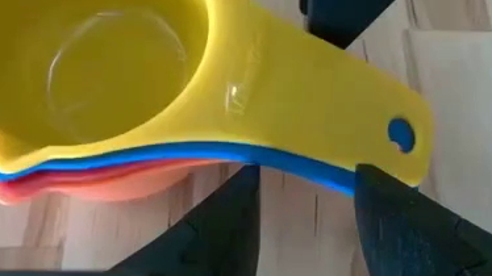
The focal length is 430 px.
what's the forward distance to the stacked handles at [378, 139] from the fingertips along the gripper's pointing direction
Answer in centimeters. 0.9
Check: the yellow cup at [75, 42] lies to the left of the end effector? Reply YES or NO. YES.
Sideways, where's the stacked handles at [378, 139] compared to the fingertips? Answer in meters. 0.018 right
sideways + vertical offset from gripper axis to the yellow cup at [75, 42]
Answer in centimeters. 7.4 left / 3.0 up
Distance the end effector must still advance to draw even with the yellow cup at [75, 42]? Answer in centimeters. 3.9
